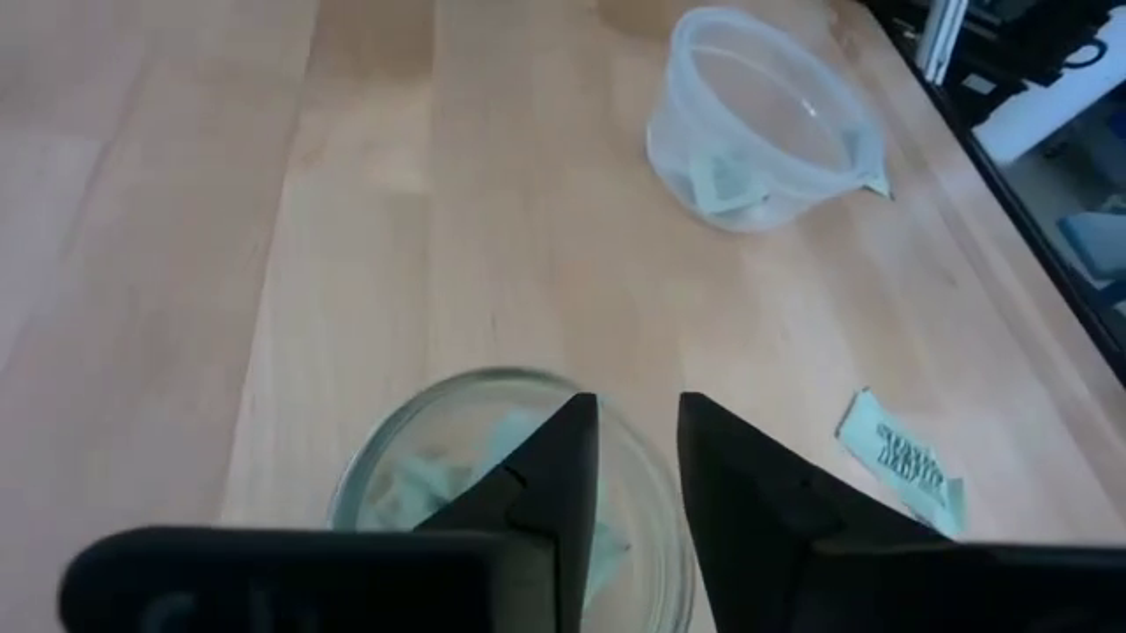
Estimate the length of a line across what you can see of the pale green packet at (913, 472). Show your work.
Physical size ≈ 6.4 cm
Edges: (849, 410), (964, 521)
Size in pixels = √((964 - 849)² + (521 - 410)²) = 160 px
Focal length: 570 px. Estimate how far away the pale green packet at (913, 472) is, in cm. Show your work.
Depth = focal length × physical size / size in pixels = 570 × 6.4 / 160 = 22.8 cm
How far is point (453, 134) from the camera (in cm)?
22.7
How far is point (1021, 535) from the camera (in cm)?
24.1
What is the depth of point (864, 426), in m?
0.234
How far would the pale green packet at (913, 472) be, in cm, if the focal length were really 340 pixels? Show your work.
Depth = focal length × physical size / size in pixels = 340 × 6.4 / 160 = 13.6 cm
